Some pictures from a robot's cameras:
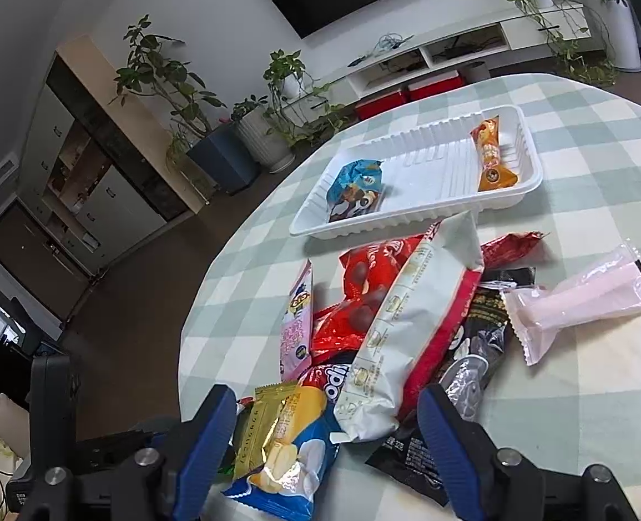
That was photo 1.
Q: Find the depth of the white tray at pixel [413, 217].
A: Around 314 millimetres
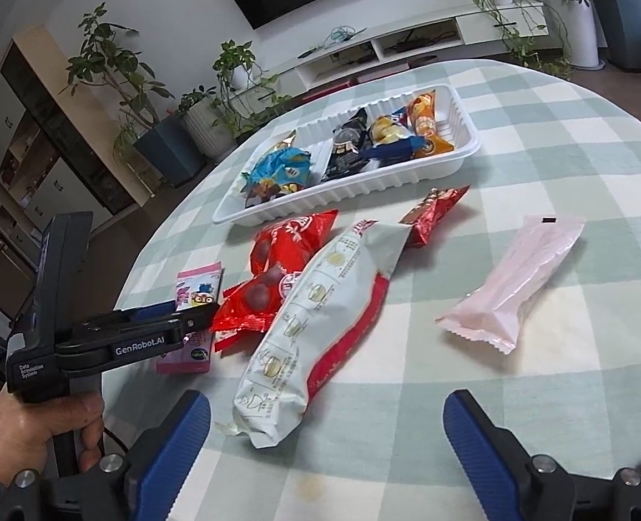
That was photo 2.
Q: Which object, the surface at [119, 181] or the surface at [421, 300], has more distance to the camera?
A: The surface at [119, 181]
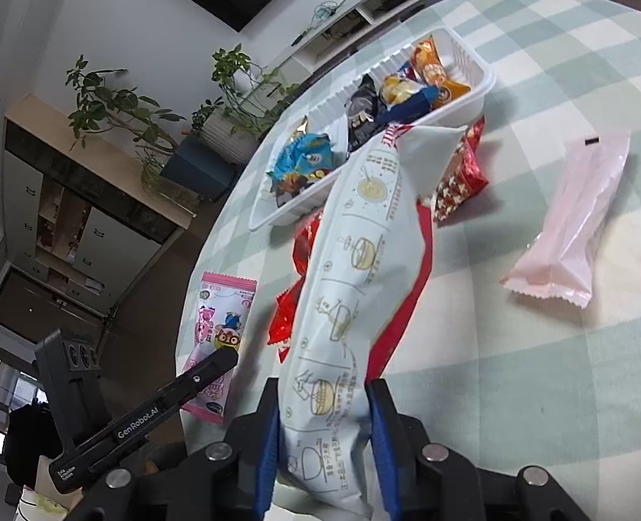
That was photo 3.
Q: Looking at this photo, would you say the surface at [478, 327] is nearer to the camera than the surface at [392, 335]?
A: Nope
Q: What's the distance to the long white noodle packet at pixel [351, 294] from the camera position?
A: Around 106 millimetres
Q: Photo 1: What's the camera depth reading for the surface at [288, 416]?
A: Around 192 millimetres
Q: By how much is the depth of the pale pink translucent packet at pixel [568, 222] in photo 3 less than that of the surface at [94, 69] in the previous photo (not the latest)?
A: 1528 millimetres
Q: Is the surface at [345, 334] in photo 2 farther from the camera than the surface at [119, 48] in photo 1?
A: Nope
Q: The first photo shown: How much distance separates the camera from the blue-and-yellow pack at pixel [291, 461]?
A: Around 164 millimetres
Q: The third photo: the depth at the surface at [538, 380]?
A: Around 114 millimetres
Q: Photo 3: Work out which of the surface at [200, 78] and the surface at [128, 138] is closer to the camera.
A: The surface at [200, 78]
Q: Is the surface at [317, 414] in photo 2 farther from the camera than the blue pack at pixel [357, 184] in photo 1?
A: Nope
